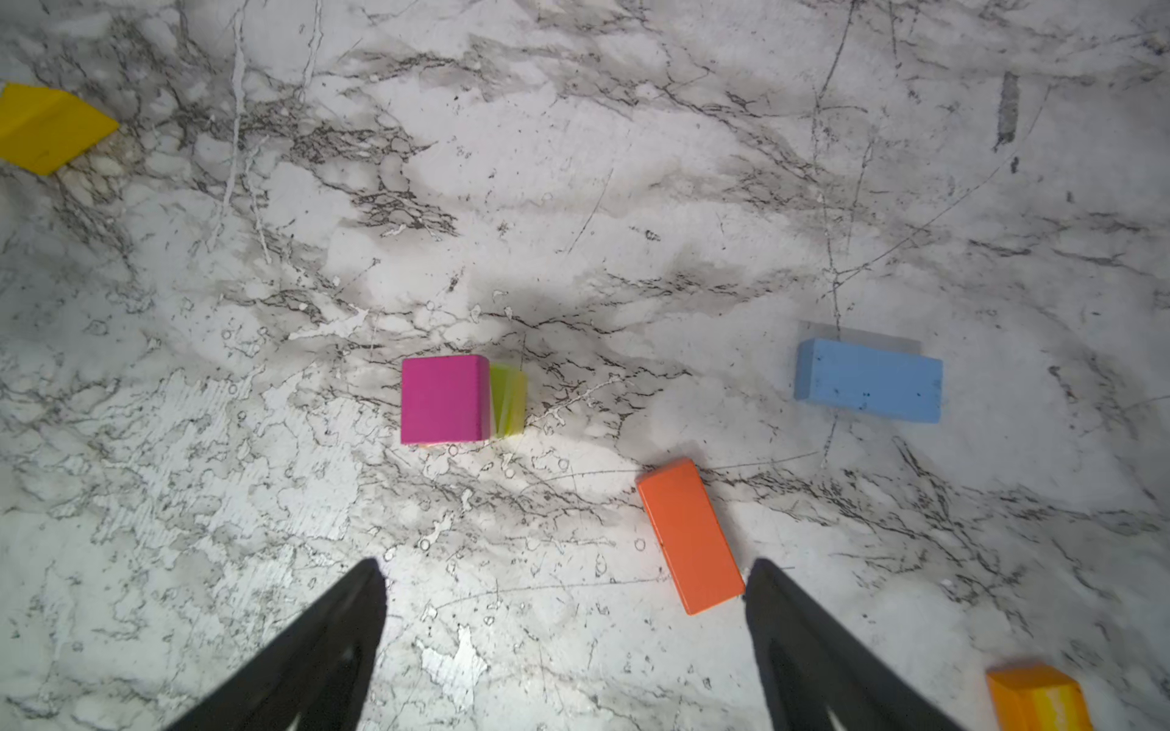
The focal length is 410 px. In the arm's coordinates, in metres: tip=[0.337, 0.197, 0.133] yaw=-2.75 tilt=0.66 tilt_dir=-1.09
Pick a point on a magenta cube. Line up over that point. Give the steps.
Magenta cube: at (445, 384)
Spot straight below the gripper: (580, 502)
Offset right in the image ≈ -0.047 m
Offset up in the image ≈ 0.050 m
Image right, in the arm's axes = (cos(yaw), sin(yaw)) = (cos(-2.75), sin(-2.75)) = (-0.924, -0.382)
Image up, in the arm's axes = (-sin(yaw), cos(yaw)) = (0.382, -0.924)
Move = offset right × image right + offset up × image up = -0.047 × (-0.924, -0.382) + 0.050 × (0.382, -0.924) = (0.063, -0.028) m
New position = tip + move = (0.337, 0.197) + (0.063, -0.028) = (0.400, 0.169) m
Length of the move = √(0.063² + (-0.028)²) = 0.069 m
Lined up before moving (within 0.02 m)? 0.069 ≥ 0.02, so no
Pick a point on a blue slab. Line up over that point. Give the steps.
Blue slab: at (855, 376)
Spot straight below the gripper: (580, 502)
Offset right in the image ≈ 0.134 m
Offset up in the image ≈ 0.057 m
Image right, in the arm's axes = (cos(yaw), sin(yaw)) = (cos(-2.75), sin(-2.75)) = (-0.924, -0.382)
Image up, in the arm's axes = (-sin(yaw), cos(yaw)) = (0.382, -0.924)
Move = offset right × image right + offset up × image up = 0.134 × (-0.924, -0.382) + 0.057 × (0.382, -0.924) = (-0.102, -0.104) m
New position = tip + move = (0.337, 0.197) + (-0.102, -0.104) = (0.235, 0.093) m
Length of the move = √((-0.102)² + (-0.104)²) = 0.146 m
Lined up before moving (within 0.02 m)? 0.146 ≥ 0.02, so no
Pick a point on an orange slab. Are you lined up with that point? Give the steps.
Orange slab: at (704, 572)
Spot straight below the gripper: (580, 502)
Offset right in the image ≈ 0.057 m
Offset up in the image ≈ -0.027 m
Image right, in the arm's axes = (cos(yaw), sin(yaw)) = (cos(-2.75), sin(-2.75)) = (-0.924, -0.382)
Image up, in the arm's axes = (-sin(yaw), cos(yaw)) = (0.382, -0.924)
Move = offset right × image right + offset up × image up = 0.057 × (-0.924, -0.382) + (-0.027) × (0.382, -0.924) = (-0.063, 0.003) m
New position = tip + move = (0.337, 0.197) + (-0.063, 0.003) = (0.274, 0.200) m
Length of the move = √((-0.063)² + 0.003²) = 0.063 m
Lined up (within 0.02 m)? 0.063 ≥ 0.02, so no
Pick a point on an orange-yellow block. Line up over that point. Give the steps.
Orange-yellow block: at (1038, 699)
Spot straight below the gripper: (580, 502)
Offset right in the image ≈ 0.193 m
Offset up in the image ≈ -0.072 m
Image right, in the arm's axes = (cos(yaw), sin(yaw)) = (cos(-2.75), sin(-2.75)) = (-0.924, -0.382)
Image up, in the arm's axes = (-sin(yaw), cos(yaw)) = (0.382, -0.924)
Move = offset right × image right + offset up × image up = 0.193 × (-0.924, -0.382) + (-0.072) × (0.382, -0.924) = (-0.206, -0.007) m
New position = tip + move = (0.337, 0.197) + (-0.206, -0.007) = (0.131, 0.190) m
Length of the move = √((-0.206)² + (-0.007)²) = 0.206 m
Lined up before moving (within 0.02 m)? 0.206 ≥ 0.02, so no
